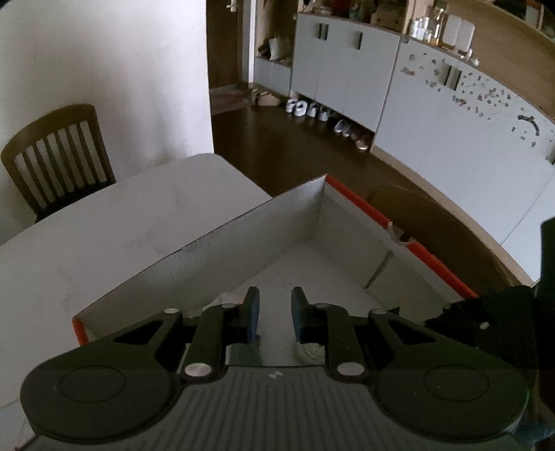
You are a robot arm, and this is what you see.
Does the camera see the surface at column 368, row 159 from a shorter distance than the surface at column 54, row 235? Reply YES or NO. -> NO
please estimate depth for the surface at column 187, row 211
Roughly is fine. Use a full sentence. -> The z-distance from the camera to the surface at column 187, row 211 is 0.4 metres.
Find the depth of the surface at column 279, row 26. Roughly is fine. Use a full sentence. -> The camera sees the surface at column 279, row 26 at a depth of 2.1 metres.
Check which of the surface at column 219, row 14 and the surface at column 438, row 71 is farther from the camera. Use a full sentence. -> Ranking the surface at column 219, row 14 and the surface at column 438, row 71 by depth, the farther comes out as the surface at column 219, row 14.
What's the distance to the surface at column 331, row 93 from the camera position? Roughly is fine. Use a full sentence. -> The surface at column 331, row 93 appears at a camera distance of 1.9 metres.
